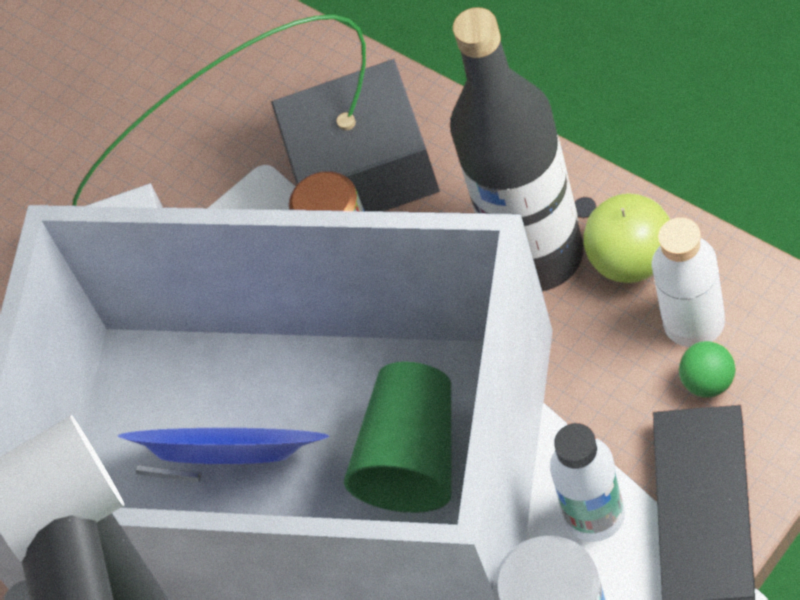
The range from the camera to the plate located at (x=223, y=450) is 1.71 m.
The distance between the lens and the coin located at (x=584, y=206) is 1.89 m.
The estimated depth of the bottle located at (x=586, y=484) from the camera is 1.67 m.
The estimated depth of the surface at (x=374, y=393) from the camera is 1.77 m.
